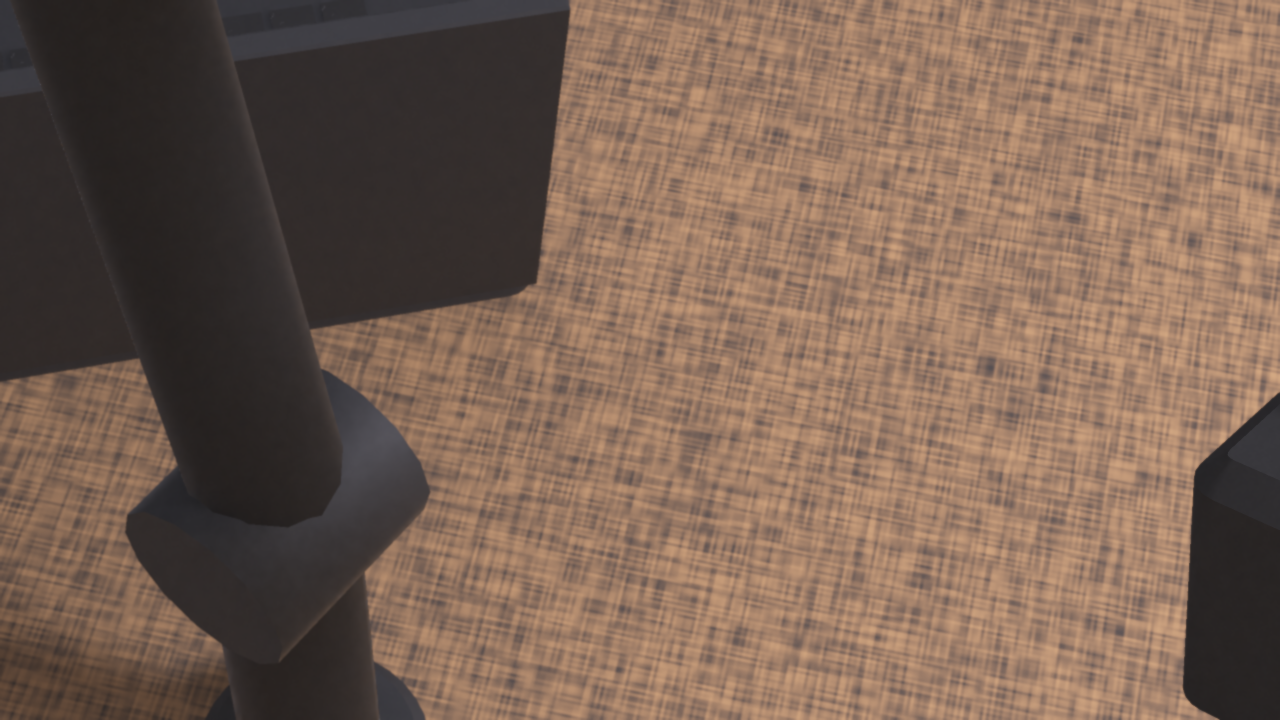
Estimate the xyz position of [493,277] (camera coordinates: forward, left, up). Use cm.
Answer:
(100.0, 5.0, 2.8)

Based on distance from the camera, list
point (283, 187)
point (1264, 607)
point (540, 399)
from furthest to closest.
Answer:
point (540, 399)
point (283, 187)
point (1264, 607)

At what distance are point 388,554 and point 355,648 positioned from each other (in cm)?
15.5

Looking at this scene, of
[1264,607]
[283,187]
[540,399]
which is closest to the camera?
[1264,607]

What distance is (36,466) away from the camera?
977 mm

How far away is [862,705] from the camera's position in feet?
3.075

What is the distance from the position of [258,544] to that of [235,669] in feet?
0.292

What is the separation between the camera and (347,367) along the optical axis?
1.003 meters

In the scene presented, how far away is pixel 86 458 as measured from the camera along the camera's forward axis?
3.213ft

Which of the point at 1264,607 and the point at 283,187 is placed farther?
the point at 283,187

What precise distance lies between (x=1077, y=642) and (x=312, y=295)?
0.280 m

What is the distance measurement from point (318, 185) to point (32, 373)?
156 millimetres

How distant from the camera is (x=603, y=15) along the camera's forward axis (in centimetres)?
109.2

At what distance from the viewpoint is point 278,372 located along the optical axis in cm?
69.7

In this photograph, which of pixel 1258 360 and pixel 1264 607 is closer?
pixel 1264 607

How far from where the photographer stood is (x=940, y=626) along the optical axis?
954 mm

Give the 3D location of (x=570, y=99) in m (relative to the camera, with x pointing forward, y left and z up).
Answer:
(1.070, 0.026, 0.096)

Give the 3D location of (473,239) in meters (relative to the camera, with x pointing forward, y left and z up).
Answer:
(0.964, 0.055, 0.040)

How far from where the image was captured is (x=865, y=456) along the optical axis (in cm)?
98.9

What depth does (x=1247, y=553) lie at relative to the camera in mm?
449

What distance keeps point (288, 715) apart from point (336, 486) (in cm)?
10.4

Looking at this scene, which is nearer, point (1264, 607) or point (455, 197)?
point (1264, 607)

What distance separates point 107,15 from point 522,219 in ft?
1.211
